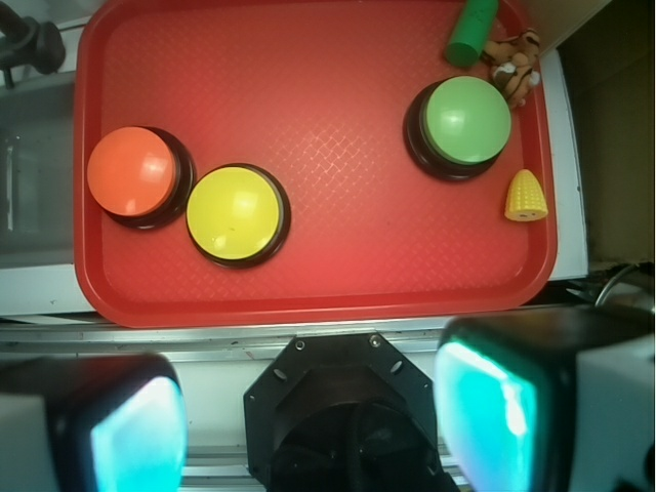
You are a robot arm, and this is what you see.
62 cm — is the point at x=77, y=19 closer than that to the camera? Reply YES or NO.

YES

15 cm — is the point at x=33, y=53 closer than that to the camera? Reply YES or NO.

NO

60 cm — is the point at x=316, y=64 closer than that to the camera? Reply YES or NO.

YES

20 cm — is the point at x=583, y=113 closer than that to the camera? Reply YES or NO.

NO

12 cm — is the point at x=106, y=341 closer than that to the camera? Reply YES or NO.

NO

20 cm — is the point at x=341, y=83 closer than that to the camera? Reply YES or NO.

NO

